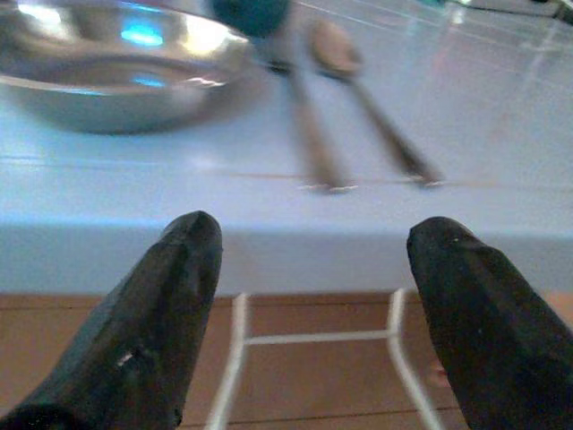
**Question:** How far is it from the spoon @ (x=366, y=98) over to the spot at pixel (x=496, y=335)? Answer in a sentence.
**Answer:** Between the spoon @ (x=366, y=98) and the spot at pixel (x=496, y=335), the distance is 8.3 inches.

**Question:** camera to the spot at pixel (x=287, y=247) longer than camera to the spoon @ (x=366, y=98)? Reply YES or NO.
**Answer:** NO

**Question:** What is the distance between the camera and the spot at pixel (x=392, y=176)? Answer in a sentence.
**Answer:** The image puts the spot at pixel (x=392, y=176) at a depth of 6.9 inches.

**Question:** What's the depth of the spot at pixel (x=361, y=185) in this frame? Answer in a sentence.
**Answer:** From the viewpoint of this photo, the spot at pixel (x=361, y=185) is 6.5 inches away.

**Question:** What's the distance to the spot at pixel (x=288, y=226) from the camera position? Answer in a sentence.
**Answer:** From the lens, the spot at pixel (x=288, y=226) is about 5.5 inches away.

**Question:** how far away is the spot at pixel (x=472, y=236) from the spot at pixel (x=361, y=185)
Answer in a sentence.
**Answer:** As the crow flies, the spot at pixel (x=361, y=185) to the spot at pixel (x=472, y=236) is 3.3 inches.

**Question:** the spot at pixel (x=238, y=237) vs the spot at pixel (x=496, y=335), which is further away
Answer in a sentence.
**Answer:** Of the spot at pixel (x=238, y=237) and the spot at pixel (x=496, y=335), the more remote from the camera is the spot at pixel (x=238, y=237).

**Question:** what's the real distance the spot at pixel (x=287, y=247) to the spot at pixel (x=288, y=226)
Answer in a sentence.
**Answer:** The segment joining the spot at pixel (x=287, y=247) and the spot at pixel (x=288, y=226) has a length of 0.3 inches.

